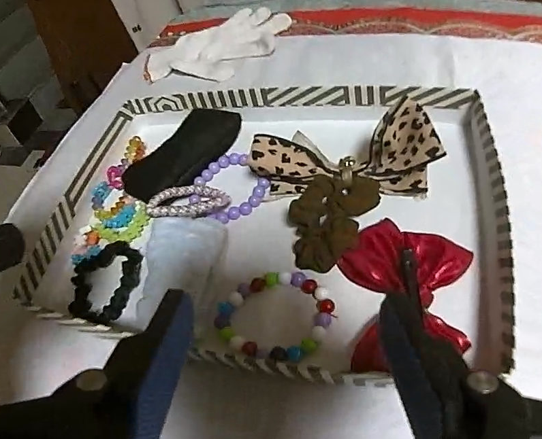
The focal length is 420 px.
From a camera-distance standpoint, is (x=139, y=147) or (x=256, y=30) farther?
(x=256, y=30)

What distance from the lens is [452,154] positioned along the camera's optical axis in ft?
0.993

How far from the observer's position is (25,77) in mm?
2051

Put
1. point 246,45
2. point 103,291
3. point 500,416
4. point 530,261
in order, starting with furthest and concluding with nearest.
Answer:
point 246,45 > point 103,291 > point 530,261 > point 500,416

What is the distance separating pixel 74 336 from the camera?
0.278m

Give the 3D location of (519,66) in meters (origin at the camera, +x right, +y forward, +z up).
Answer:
(0.258, 0.355, 0.155)

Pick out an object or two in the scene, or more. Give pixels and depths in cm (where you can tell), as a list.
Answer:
- silver sparkly bracelet [188,202]
- multicolour bead bracelet [276,316]
- white glove [227,41]: 47.8 cm
- purple bead bracelet [247,196]
- red bow [440,258]: 23.7 cm
- striped-rim tray [494,176]: 25.0 cm

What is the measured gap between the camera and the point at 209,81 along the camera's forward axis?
0.443 m

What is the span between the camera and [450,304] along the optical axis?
23.2 cm

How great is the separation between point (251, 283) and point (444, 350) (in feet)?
0.628

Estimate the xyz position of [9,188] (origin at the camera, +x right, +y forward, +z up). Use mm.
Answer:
(-1274, 1739, 131)

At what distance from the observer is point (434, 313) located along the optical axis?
0.231 m

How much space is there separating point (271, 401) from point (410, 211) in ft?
0.519

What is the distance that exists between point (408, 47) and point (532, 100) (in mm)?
149

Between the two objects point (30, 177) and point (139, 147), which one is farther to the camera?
point (30, 177)

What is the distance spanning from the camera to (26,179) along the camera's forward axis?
174.2 centimetres

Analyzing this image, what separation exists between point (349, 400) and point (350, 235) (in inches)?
4.01

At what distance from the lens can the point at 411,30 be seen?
431 millimetres
